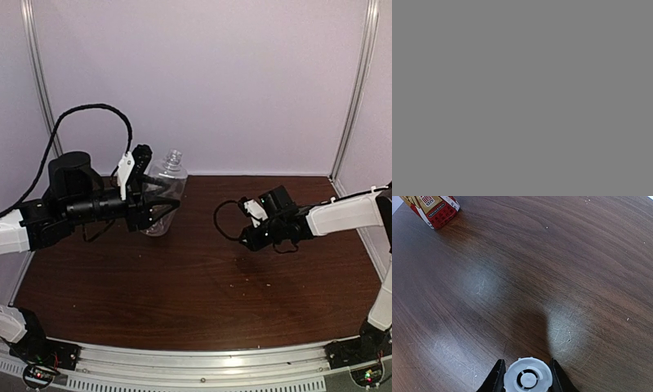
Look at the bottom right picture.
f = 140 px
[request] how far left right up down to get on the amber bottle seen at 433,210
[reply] 150 mm left, then 144 mm up.
